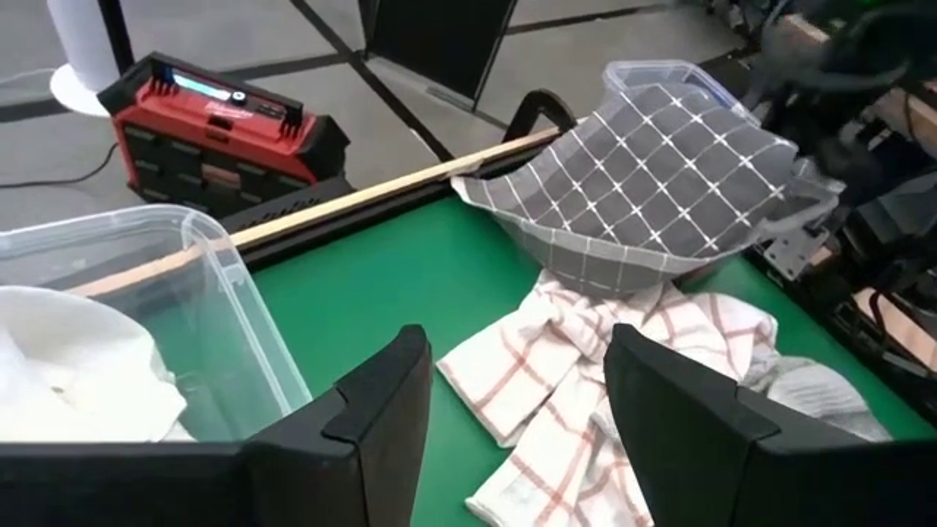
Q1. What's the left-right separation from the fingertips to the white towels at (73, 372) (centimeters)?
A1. left by 20.5

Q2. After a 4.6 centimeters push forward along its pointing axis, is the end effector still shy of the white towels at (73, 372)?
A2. yep

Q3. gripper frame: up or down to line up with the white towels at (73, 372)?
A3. down

